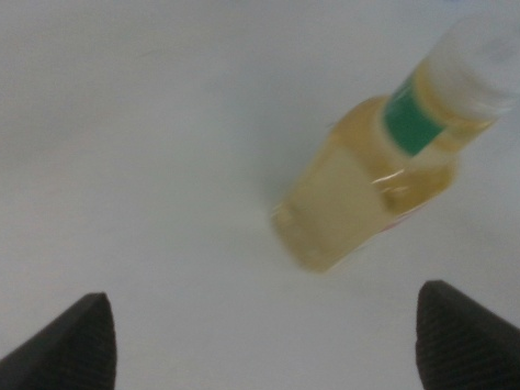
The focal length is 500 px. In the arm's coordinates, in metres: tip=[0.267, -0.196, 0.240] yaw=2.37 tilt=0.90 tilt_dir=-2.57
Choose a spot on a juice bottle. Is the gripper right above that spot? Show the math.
Juice bottle: pixel (379, 188)
Going straight down, the gripper lands: below the picture
Error right in the picture ~ 0.088 m
Error up in the picture ~ 0.097 m
Picture right, in the arm's axes = (cos(yaw), sin(yaw)) = (cos(2.37), sin(2.37)) = (-0.717, 0.697)
Picture up, in the arm's axes = (-sin(yaw), cos(yaw)) = (-0.697, -0.717)
Move = error right * picture right + error up * picture up = 0.088 * (-0.717, 0.697) + 0.097 * (-0.697, -0.717) = (-0.131, -0.008) m
Goal = tip + move = (0.267, -0.196) + (-0.131, -0.008) = (0.136, -0.204) m
Distance to move = sqrt((-0.131)**2 + (-0.008)**2) = 0.131 m
Lined up (within 0.02 m)? 0.131 >= 0.02, so no
